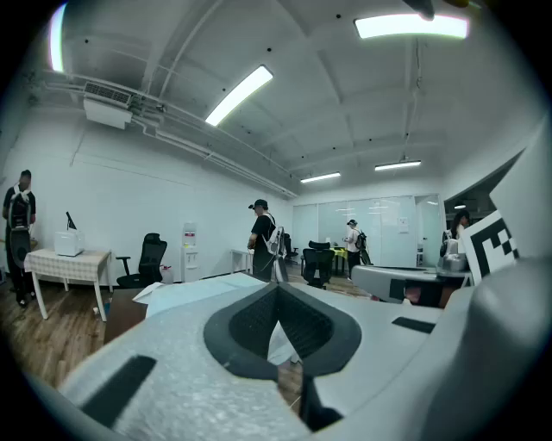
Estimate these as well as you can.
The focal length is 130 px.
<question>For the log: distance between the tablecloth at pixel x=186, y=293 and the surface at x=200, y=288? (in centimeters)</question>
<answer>12.7</answer>
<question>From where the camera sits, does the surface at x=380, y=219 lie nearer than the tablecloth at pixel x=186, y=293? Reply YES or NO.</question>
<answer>NO.</answer>
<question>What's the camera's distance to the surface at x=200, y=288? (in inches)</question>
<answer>33.3</answer>
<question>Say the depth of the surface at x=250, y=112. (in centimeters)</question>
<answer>232.6</answer>
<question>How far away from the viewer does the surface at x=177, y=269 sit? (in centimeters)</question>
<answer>213.6</answer>
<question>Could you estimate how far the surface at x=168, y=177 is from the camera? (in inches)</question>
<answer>82.3</answer>
